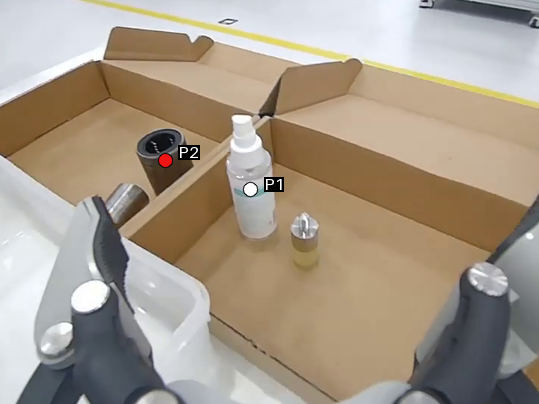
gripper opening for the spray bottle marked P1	38 millimeters
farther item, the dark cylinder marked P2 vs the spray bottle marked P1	the dark cylinder
